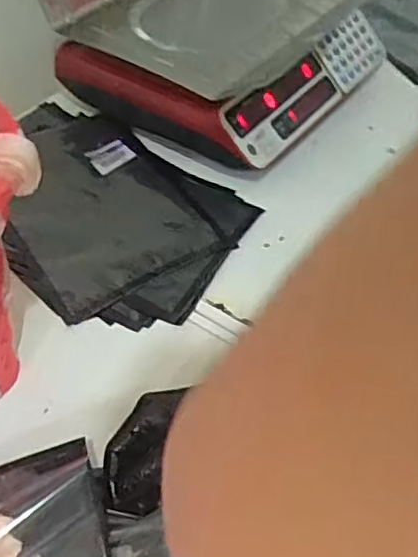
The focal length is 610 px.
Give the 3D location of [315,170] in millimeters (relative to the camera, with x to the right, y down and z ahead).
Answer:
(140, -138, 812)

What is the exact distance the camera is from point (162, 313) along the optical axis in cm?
63.1

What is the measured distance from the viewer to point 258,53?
0.986 metres

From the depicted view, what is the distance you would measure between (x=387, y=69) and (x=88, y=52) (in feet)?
1.391

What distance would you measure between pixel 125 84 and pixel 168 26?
0.707ft

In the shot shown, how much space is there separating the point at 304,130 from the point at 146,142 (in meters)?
0.203

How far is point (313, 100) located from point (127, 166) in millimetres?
260

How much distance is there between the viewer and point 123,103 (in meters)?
0.804

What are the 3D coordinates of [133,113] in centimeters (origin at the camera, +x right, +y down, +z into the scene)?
(-9.5, -20.6, 80.9)

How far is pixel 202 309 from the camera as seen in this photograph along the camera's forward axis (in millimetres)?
634

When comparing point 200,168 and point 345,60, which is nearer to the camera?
point 200,168

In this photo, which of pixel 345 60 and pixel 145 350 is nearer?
pixel 145 350

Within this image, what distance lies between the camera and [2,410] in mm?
561

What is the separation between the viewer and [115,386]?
1.906 feet

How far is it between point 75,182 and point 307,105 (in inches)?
11.96

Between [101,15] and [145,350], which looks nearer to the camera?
[145,350]

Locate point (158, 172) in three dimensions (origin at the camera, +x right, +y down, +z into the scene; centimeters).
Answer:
(-6.2, -12.9, 78.3)

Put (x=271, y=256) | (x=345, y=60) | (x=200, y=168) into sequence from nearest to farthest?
(x=271, y=256)
(x=200, y=168)
(x=345, y=60)

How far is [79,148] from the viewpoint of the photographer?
0.803m

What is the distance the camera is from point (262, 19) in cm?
94.0

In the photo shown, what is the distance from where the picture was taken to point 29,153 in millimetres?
467

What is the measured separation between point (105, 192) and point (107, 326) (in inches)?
8.09

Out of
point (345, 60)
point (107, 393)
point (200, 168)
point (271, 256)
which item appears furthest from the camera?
point (345, 60)
